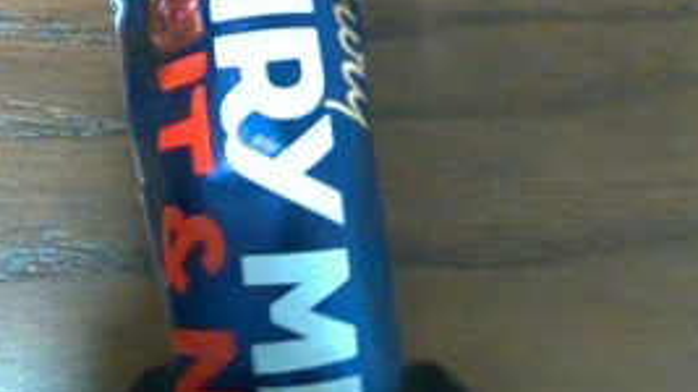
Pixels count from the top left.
Operator: What's the camera's distance to pixel x=283, y=160? (in cm) Roughly is fine. Just the number.
Robot: 8
Operator: What's the camera's distance to pixel x=464, y=3? (in cm) Roughly is fine. Just the number.
Robot: 10
Operator: What's the camera's distance to pixel x=469, y=58? (in cm) Roughly is fine. Just the number.
Robot: 10
Operator: What's the camera's distance to pixel x=56, y=372? (in cm) Roughly is fine. Just the number.
Robot: 10
Operator: What's the camera's distance to pixel x=599, y=108? (in cm) Roughly is fine. Just the number.
Robot: 11
Operator: What's the camera's distance to pixel x=294, y=53? (in cm) Roughly is fine. Just the number.
Robot: 8
Operator: Less than 10 cm from the camera: is that where pixel x=309, y=108 is? Return a boolean.
Robot: true
